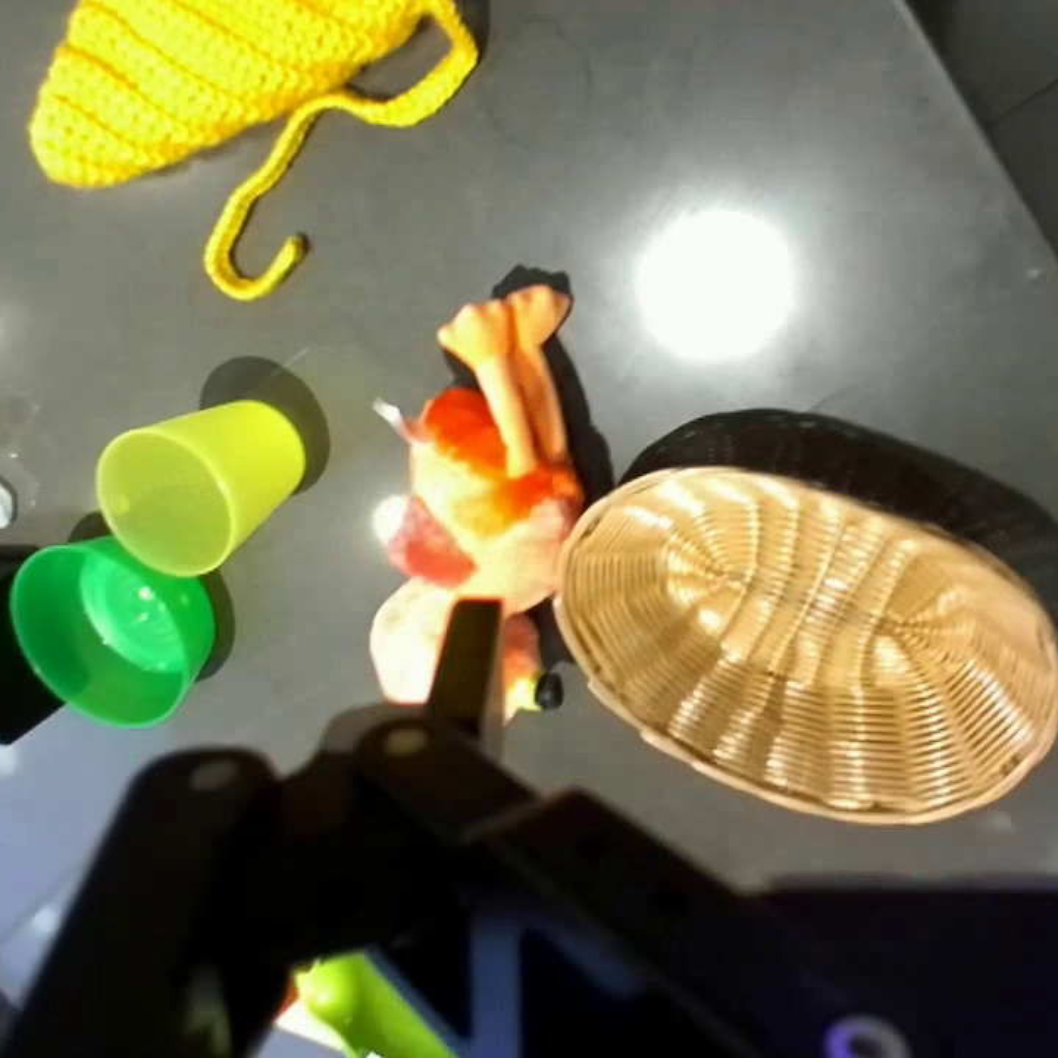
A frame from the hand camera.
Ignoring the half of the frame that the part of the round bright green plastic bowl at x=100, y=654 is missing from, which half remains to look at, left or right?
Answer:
left
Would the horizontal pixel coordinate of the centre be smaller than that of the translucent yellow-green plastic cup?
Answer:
no
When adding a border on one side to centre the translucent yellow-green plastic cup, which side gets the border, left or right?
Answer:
left
